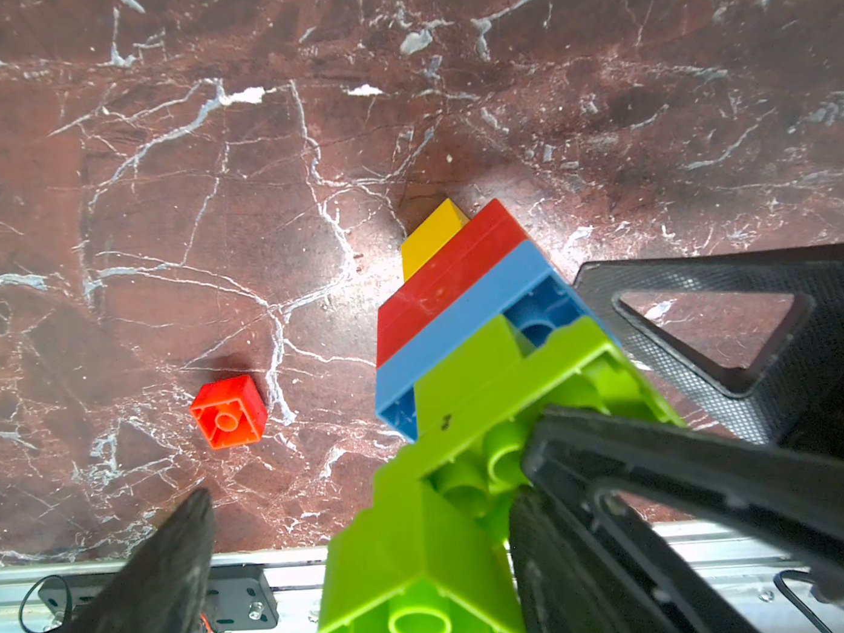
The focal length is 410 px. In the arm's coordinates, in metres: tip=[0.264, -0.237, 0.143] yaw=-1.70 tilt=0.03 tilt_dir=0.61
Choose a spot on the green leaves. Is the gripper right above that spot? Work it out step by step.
Green leaves: at (417, 540)
Where the gripper would land: (363, 504)
Error right in the picture ~ 0.011 m
Error up in the picture ~ 0.007 m (measured parallel to the ground, though from here the point appears below the landing spot)
Picture right, in the arm's axes = (cos(yaw), sin(yaw)) = (cos(-1.70), sin(-1.70)) = (-0.129, -0.992)
Picture up, in the arm's axes = (-sin(yaw), cos(yaw)) = (0.992, -0.129)
Move = error right * picture right + error up * picture up = 0.011 * (-0.129, -0.992) + 0.007 * (0.992, -0.129) = (0.006, -0.012) m
Goal = tip + move = (0.264, -0.237) + (0.006, -0.012) = (0.270, -0.249) m
Distance to move = sqrt(0.006**2 + (-0.012)**2) = 0.013 m
Lined up (within 0.02 m)? 0.013 < 0.02, so yes
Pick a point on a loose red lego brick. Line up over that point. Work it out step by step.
Loose red lego brick: at (228, 413)
Where the gripper would land: (363, 504)
Error right in the picture ~ -0.078 m
Error up in the picture ~ -0.080 m (measured parallel to the ground, though from here the point appears above the landing spot)
Picture right, in the arm's axes = (cos(yaw), sin(yaw)) = (cos(-1.70), sin(-1.70)) = (-0.129, -0.992)
Picture up, in the arm's axes = (-sin(yaw), cos(yaw)) = (0.992, -0.129)
Move = error right * picture right + error up * picture up = -0.078 * (-0.129, -0.992) + (-0.080) * (0.992, -0.129) = (-0.069, 0.088) m
Goal = tip + move = (0.264, -0.237) + (-0.069, 0.088) = (0.195, -0.149) m
Distance to move = sqrt((-0.069)**2 + 0.088**2) = 0.112 m
Lined up before moving (within 0.02 m)? 0.112 >= 0.02, so no
